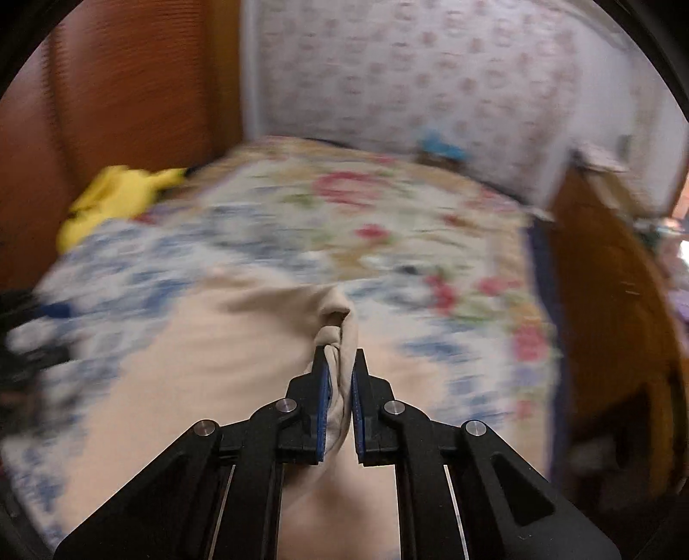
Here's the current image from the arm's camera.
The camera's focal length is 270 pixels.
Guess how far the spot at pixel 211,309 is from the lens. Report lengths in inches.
7.9 inches

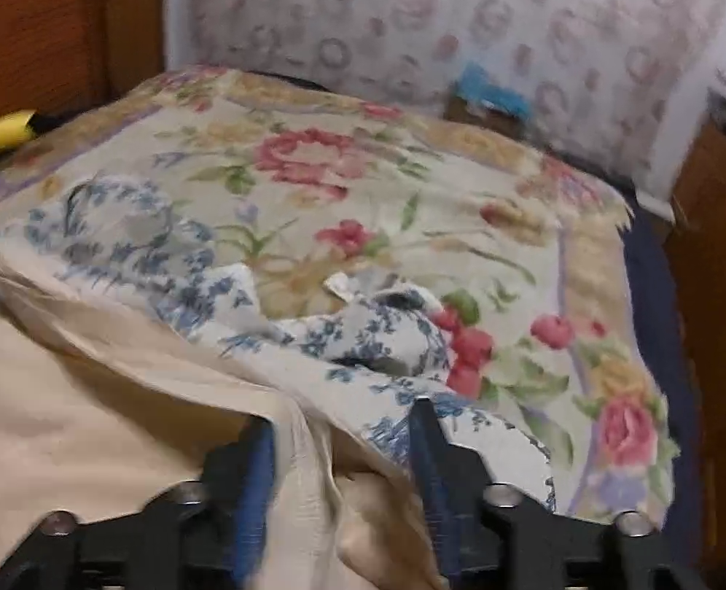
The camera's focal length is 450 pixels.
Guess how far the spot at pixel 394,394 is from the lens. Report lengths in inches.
8.6 inches

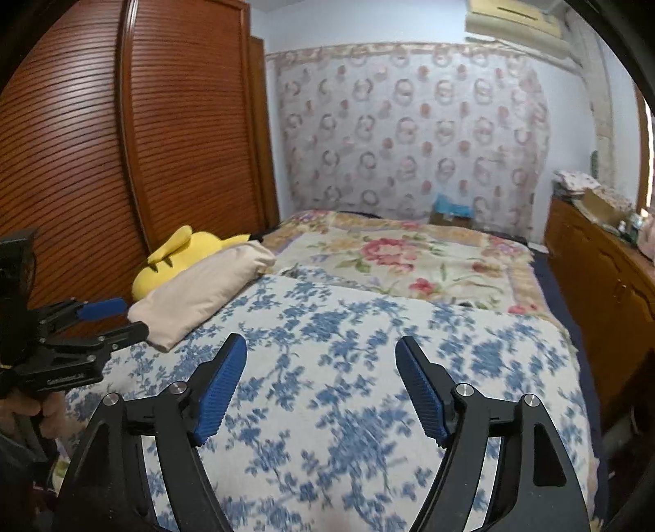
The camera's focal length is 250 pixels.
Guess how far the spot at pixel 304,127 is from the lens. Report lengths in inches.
74.7 inches

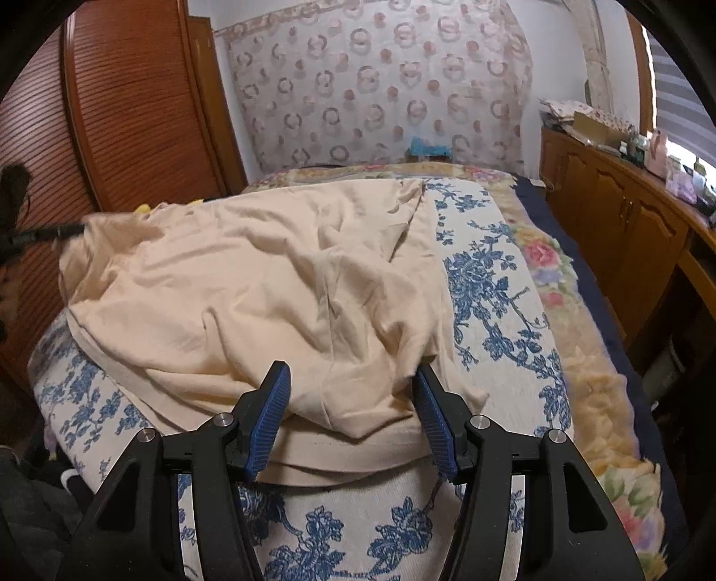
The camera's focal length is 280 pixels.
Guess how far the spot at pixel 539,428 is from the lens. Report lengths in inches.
4.0 inches

